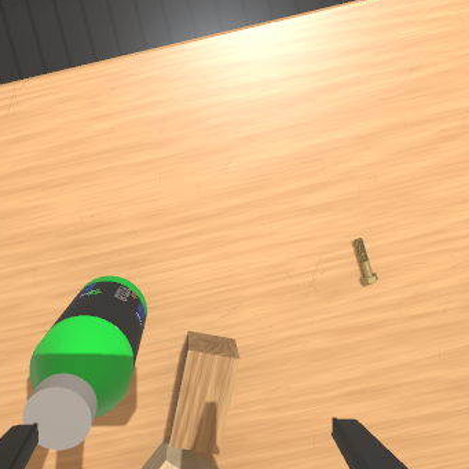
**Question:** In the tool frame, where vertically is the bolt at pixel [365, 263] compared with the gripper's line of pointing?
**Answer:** Up 3 millimetres.

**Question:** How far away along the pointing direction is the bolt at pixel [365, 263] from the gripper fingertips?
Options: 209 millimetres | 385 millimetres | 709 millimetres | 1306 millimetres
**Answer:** 209 millimetres

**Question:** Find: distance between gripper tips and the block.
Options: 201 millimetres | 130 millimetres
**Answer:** 201 millimetres

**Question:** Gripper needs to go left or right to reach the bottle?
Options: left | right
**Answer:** left

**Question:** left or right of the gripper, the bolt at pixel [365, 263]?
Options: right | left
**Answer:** right

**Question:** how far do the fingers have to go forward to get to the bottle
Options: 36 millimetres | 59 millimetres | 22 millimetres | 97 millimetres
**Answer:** 97 millimetres

